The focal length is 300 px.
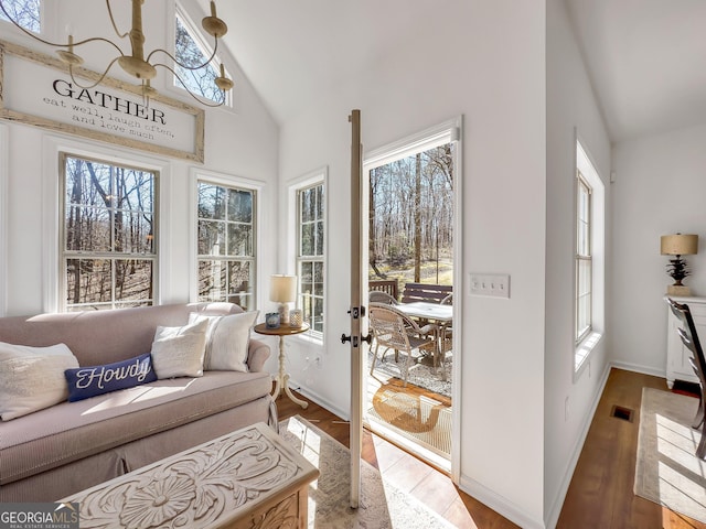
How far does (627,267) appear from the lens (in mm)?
3645

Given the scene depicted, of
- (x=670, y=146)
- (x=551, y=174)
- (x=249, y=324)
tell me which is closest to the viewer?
(x=551, y=174)

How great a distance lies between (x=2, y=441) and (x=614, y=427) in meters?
3.87

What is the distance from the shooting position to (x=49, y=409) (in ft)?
5.39

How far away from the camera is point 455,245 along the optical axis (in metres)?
1.75

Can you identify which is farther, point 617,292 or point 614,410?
point 617,292

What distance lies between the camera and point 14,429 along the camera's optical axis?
1439mm

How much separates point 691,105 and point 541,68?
2.64 metres

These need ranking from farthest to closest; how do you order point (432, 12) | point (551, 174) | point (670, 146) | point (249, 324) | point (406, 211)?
point (406, 211) → point (670, 146) → point (249, 324) → point (432, 12) → point (551, 174)

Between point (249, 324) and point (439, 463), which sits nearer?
point (439, 463)

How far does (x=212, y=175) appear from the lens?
9.71ft

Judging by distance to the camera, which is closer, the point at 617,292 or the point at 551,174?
the point at 551,174

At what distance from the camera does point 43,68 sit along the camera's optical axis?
2121 mm

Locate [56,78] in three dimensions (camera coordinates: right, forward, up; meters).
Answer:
(-2.16, 2.17, 1.36)

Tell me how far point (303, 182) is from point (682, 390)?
443 centimetres

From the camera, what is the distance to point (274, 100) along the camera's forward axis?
10.5 ft

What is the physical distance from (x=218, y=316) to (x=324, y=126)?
194cm

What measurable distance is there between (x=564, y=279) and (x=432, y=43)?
1674 mm

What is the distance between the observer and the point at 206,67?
306cm

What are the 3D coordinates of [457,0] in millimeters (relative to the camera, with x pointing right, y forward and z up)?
(622, 1775, 1576)

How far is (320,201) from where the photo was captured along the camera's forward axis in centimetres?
305

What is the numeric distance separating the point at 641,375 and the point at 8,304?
19.6ft

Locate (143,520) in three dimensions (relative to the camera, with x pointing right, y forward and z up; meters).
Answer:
(-0.64, 0.91, -0.78)
